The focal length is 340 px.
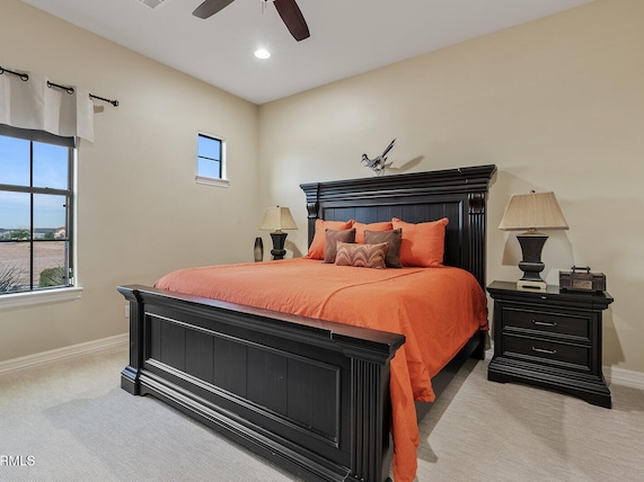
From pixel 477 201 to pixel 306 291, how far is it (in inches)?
82.7

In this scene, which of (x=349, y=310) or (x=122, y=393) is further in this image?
(x=122, y=393)

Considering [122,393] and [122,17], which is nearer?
[122,393]

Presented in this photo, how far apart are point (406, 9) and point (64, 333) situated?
3967 mm

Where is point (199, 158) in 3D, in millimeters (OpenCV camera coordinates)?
(-1508, -1016, 4180)

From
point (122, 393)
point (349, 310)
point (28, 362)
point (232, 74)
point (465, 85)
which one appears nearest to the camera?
point (349, 310)

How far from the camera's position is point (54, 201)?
2934 millimetres

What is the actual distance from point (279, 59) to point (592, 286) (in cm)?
341

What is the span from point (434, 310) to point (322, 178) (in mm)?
2706

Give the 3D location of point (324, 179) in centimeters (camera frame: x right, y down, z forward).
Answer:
(3, -76, 423)

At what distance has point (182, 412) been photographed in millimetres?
2059

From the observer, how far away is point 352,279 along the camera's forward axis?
6.84 ft

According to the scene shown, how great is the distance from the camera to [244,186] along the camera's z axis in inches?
183

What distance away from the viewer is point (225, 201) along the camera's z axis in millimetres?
4392

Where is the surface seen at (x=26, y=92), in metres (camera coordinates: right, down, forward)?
(-2.31, -1.16, 2.64)

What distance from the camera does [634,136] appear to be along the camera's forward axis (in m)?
2.58

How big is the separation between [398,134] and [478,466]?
300cm

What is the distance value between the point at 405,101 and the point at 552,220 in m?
1.91

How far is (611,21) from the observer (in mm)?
2654

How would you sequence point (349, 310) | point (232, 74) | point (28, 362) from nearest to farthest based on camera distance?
point (349, 310)
point (28, 362)
point (232, 74)

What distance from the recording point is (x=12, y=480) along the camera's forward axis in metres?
1.48

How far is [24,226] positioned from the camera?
2758mm

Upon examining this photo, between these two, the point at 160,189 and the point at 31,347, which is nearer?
the point at 31,347
